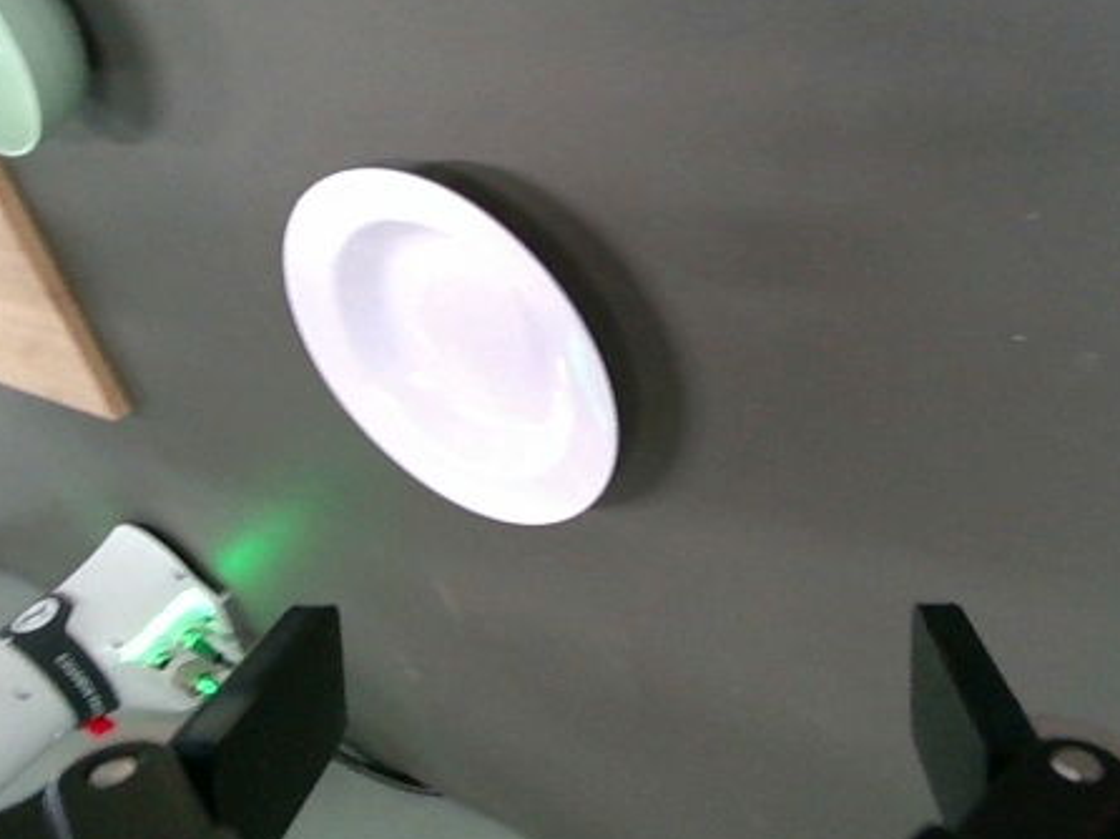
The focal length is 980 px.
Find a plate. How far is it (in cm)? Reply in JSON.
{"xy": [440, 330], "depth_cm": 54.3}
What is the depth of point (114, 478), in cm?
94.5
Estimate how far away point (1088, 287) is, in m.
0.350
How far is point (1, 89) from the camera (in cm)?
60.0
